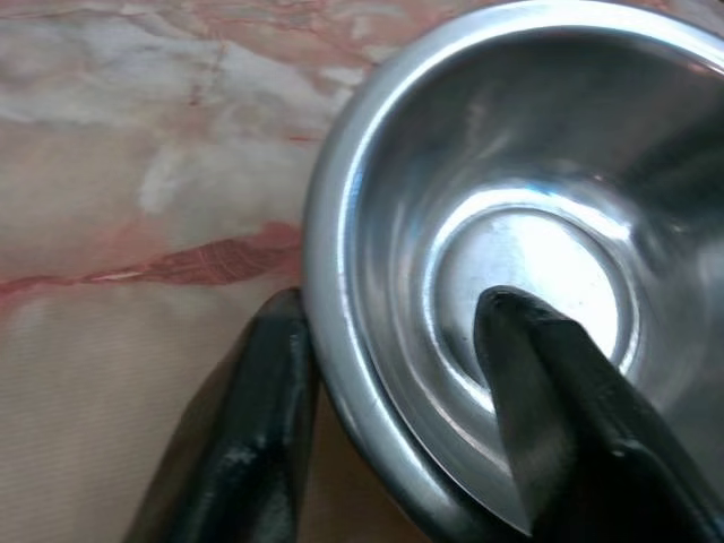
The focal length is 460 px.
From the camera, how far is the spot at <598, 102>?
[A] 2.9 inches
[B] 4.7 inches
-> [B] 4.7 inches
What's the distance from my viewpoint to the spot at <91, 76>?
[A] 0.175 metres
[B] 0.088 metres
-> [A] 0.175 metres
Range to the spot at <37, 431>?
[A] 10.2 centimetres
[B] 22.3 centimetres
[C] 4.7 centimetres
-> [A] 10.2 centimetres
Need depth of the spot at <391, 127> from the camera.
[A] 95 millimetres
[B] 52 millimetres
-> [A] 95 millimetres
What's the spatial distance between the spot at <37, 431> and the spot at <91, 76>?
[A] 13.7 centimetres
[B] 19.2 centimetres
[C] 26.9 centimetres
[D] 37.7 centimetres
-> [A] 13.7 centimetres
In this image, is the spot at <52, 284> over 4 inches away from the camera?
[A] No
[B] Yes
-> [B] Yes
